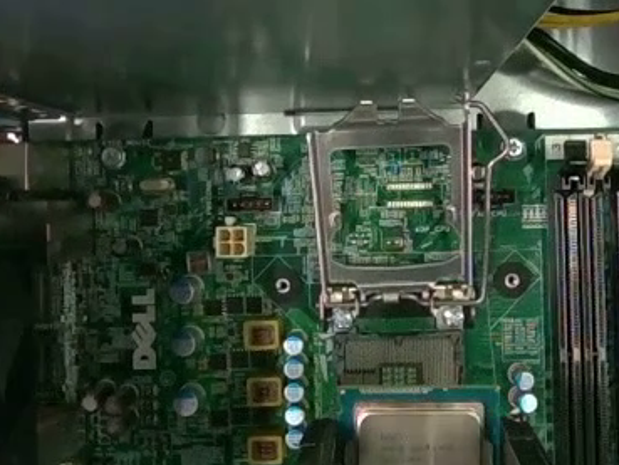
What's the camera's distance to pixel (12, 61), in centimeters? A rough figure will do.
15 cm
Can you see whether pixel (442, 19) or pixel (314, 94) is farther from the camera?
pixel (314, 94)
Let me know whether pixel (517, 262) is farther from the camera than 40 cm. Reply YES or NO.
NO
Depth to pixel (556, 123), please. In centimeters, please. A rough figure will do.
22 cm
Let me know the depth of pixel (452, 272). In centimeters, please. A rough figure will do.
21 cm
